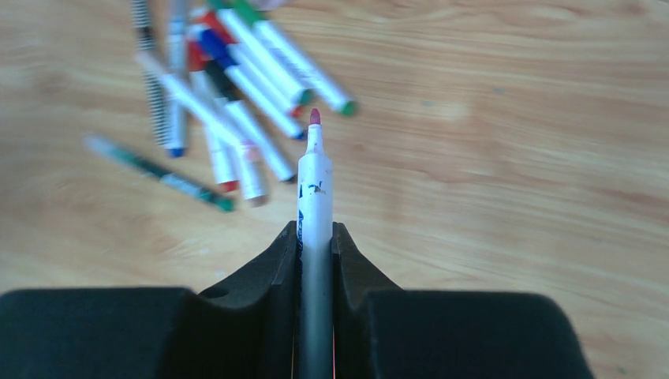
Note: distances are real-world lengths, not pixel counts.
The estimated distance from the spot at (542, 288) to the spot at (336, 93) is 18.6cm.
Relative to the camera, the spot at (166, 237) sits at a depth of 27.5cm.
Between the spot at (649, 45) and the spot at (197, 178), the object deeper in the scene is the spot at (197, 178).
